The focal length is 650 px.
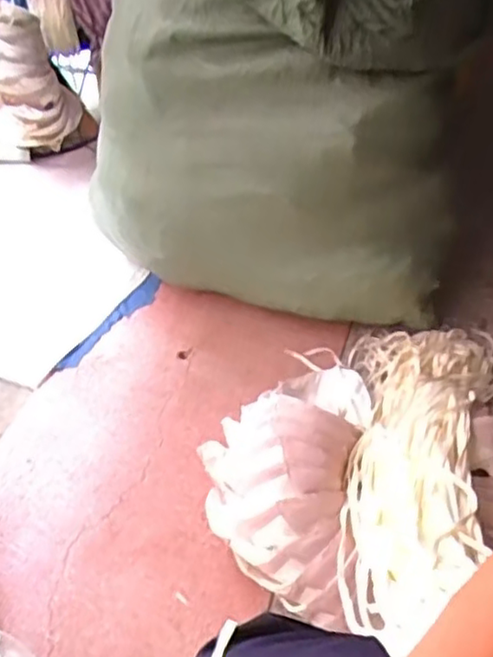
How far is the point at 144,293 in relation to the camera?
4.380 feet

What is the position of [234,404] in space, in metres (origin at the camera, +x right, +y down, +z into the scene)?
(-0.020, 0.133, 1.151)

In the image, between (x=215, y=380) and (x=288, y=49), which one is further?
(x=215, y=380)

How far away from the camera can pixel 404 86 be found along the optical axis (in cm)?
100.2

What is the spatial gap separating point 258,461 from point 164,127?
585 millimetres

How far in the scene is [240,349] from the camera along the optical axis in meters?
1.242

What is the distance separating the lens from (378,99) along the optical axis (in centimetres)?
100.4

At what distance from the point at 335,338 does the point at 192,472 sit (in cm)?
38.2

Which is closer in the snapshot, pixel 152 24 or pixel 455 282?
pixel 152 24

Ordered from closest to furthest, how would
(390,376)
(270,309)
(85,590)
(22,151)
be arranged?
(85,590)
(390,376)
(270,309)
(22,151)

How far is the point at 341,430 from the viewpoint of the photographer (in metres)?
0.919

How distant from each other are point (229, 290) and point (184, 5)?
49.6cm

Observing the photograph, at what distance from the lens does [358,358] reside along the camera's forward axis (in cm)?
119.1

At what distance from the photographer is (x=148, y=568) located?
94.8 cm

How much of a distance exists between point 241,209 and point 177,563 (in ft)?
1.908

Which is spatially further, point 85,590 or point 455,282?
point 455,282

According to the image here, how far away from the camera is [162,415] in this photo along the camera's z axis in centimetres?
113.0

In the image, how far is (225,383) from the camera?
1180 millimetres

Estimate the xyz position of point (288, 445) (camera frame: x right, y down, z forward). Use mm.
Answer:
(56, 156, 873)

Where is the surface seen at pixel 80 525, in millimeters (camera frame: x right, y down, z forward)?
(-244, 291, 995)

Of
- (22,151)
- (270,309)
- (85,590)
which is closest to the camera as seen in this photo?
(85,590)

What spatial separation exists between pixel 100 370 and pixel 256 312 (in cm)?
30.9

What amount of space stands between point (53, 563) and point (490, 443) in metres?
0.632
